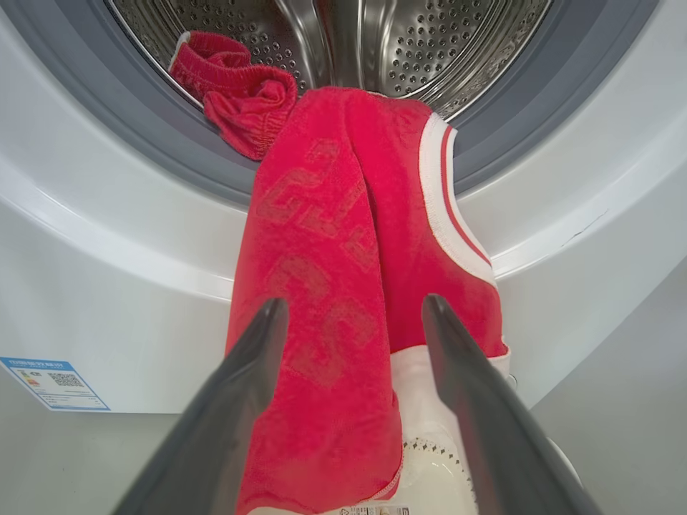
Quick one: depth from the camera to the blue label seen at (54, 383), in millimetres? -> The depth is 375 millimetres.
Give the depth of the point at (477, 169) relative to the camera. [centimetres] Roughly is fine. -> The point at (477, 169) sits about 22 centimetres away.
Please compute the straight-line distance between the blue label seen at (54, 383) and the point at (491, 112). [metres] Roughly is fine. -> Best guess: 0.50 metres.
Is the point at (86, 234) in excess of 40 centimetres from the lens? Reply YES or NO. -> NO
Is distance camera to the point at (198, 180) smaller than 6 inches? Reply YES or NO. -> NO
